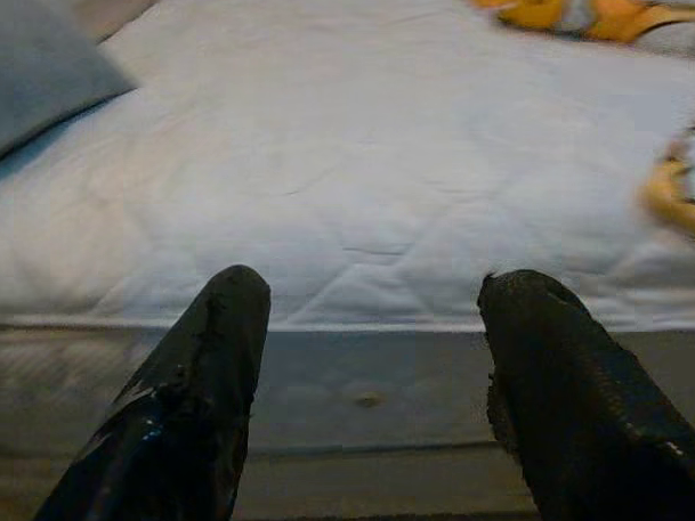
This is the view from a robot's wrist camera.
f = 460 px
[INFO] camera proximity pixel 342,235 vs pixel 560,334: pixel 560,334
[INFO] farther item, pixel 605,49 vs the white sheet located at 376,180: pixel 605,49
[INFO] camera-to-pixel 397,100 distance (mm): 591
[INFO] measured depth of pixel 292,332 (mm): 435
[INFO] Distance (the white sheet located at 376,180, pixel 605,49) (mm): 441
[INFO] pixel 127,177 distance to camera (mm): 490
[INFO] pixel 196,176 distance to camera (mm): 484
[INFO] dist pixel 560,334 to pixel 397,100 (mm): 562
